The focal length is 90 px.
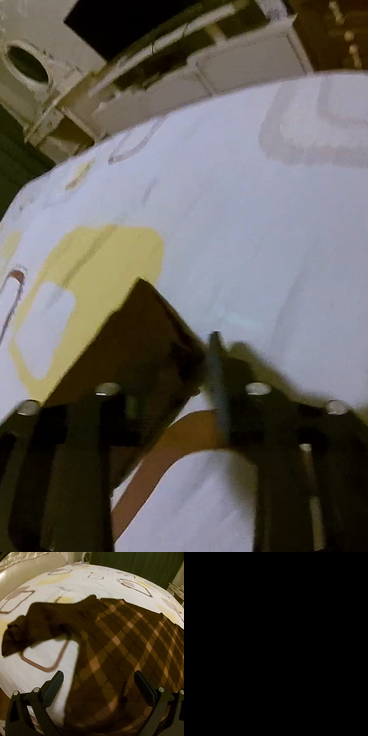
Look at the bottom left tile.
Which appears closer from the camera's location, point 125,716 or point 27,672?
point 125,716

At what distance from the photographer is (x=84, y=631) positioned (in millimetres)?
158

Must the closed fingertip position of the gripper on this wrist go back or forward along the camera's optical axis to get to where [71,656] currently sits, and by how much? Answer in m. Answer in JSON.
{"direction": "forward", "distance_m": 0.023}

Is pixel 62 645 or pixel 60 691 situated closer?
pixel 60 691

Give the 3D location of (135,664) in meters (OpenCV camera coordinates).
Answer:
(0.079, 0.037, 0.143)

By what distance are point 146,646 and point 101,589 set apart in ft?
1.005

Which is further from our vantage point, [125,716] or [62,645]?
[62,645]

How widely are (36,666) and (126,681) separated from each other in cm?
16.1

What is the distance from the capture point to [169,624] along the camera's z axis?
0.239 m

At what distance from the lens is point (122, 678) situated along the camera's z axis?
127 mm

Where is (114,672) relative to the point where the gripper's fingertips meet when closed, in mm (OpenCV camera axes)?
(26, 6, 3)

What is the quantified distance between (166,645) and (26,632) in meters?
0.353

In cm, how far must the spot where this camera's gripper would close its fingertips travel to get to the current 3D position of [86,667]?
2.0

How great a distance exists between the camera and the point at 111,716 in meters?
0.095

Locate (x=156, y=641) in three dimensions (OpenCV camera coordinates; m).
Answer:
(0.171, -0.009, 0.183)

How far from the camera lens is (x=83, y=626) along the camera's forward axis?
17.0cm

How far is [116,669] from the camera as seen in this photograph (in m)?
0.135

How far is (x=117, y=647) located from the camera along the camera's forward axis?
16.2 cm

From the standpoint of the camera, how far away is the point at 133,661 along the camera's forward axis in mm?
147

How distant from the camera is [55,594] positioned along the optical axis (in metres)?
0.290

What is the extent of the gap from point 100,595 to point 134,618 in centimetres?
15.7

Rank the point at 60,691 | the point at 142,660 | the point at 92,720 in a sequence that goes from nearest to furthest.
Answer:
the point at 92,720, the point at 60,691, the point at 142,660

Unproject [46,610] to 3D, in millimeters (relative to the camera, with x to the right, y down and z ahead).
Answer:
(-113, -84, 183)

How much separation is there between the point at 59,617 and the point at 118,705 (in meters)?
0.189

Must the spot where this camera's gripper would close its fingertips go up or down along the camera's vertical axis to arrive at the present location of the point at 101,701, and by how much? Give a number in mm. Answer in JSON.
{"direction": "down", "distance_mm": 43}

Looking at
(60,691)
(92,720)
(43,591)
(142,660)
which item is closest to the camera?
(92,720)
